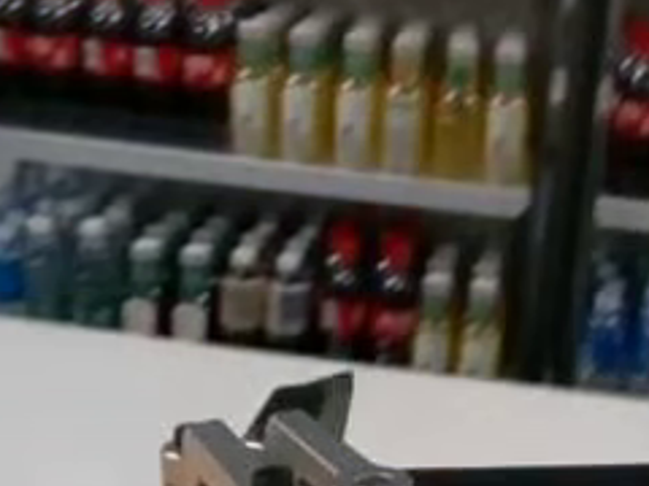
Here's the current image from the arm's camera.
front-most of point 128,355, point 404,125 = point 128,355
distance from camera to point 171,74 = 4 feet
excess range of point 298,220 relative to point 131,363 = 3 feet
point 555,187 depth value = 4 feet
